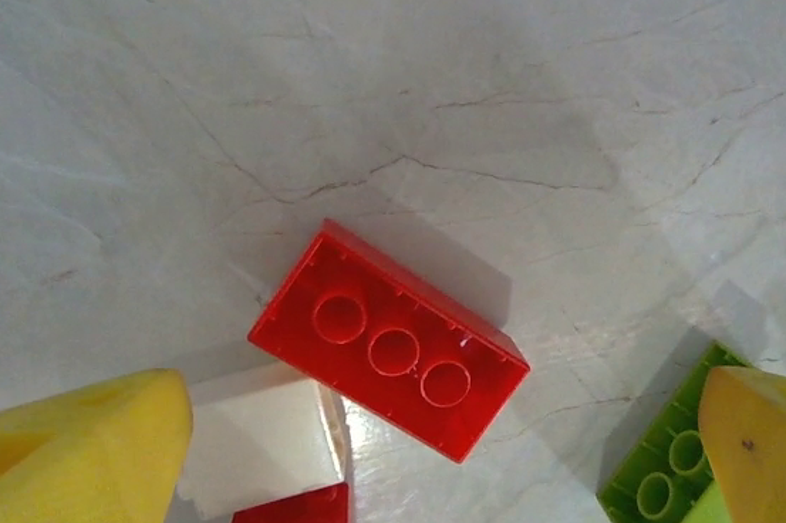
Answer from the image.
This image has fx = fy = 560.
**Question:** Sliding the green lego @ (661, 471) straight sideways in the image until it meets the upturned red lego @ (388, 340), which direction would it travel: left or right?
**Answer:** left

**Question:** With respect to the pale block @ (263, 435), does a rightward slide of the gripper in the camera image move it toward it or away from it?
**Answer:** away from it

**Question:** To get farther from the green lego @ (661, 471), which way should the gripper slide sideways in the camera's view, right or left?
**Answer:** left

**Question:** Quick one: tapping the upturned red lego @ (388, 340) to move it farther from the pale block @ (263, 435). left or right side, as seen in the image?
**Answer:** left

